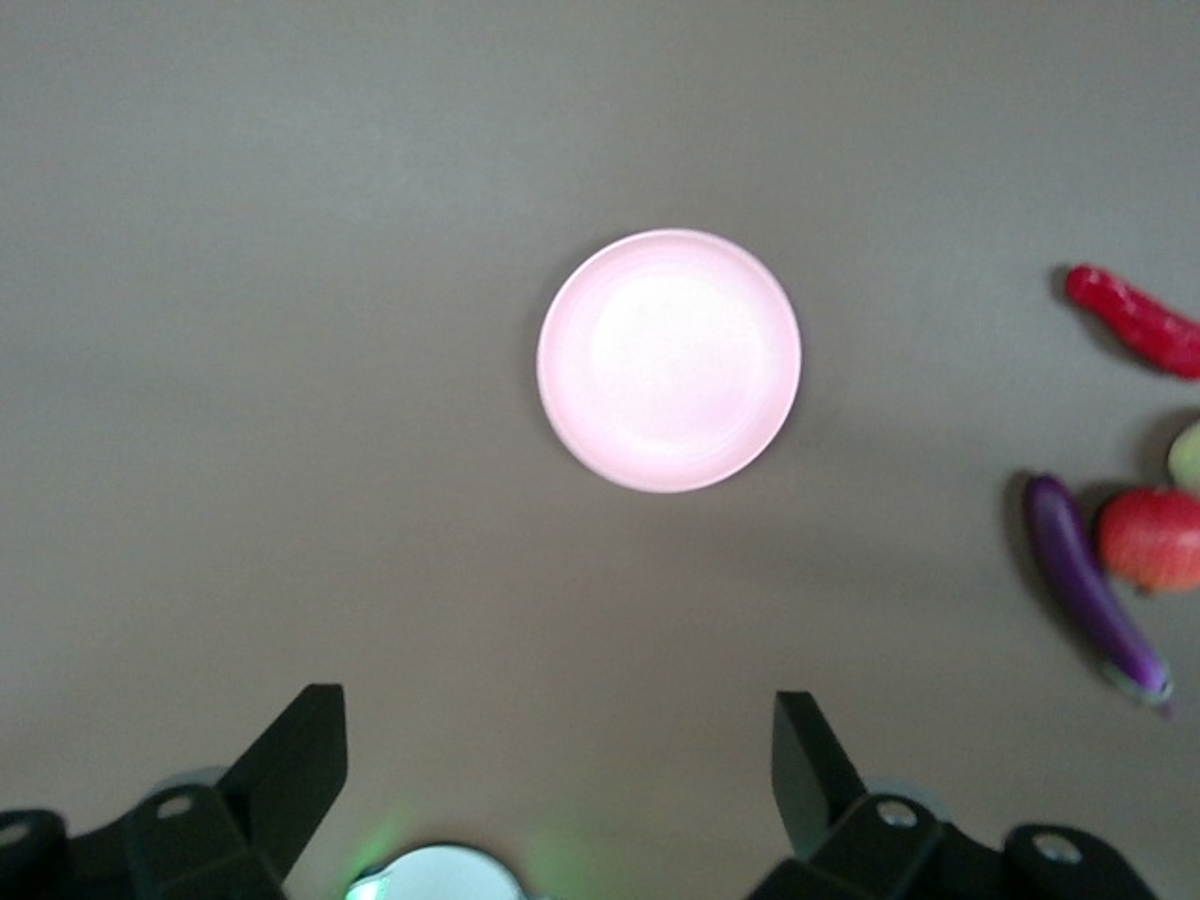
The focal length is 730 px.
Operator: Give the horizontal direction the red fruit located at (1148, 529) has to move in to be centred in the image.
Robot: left
Operator: Does the pink plate located at (668, 347) come in narrower than 10 centimetres?
Robot: no
Operator: vertically in the picture, does the pink plate located at (668, 347) go down or up to reach the red fruit located at (1148, 529)?
Robot: down
Operator: The pink plate located at (668, 347) doesn't move. Which way, right or left, does the red fruit located at (1148, 529) need to travel in the image to reach it?
Robot: left
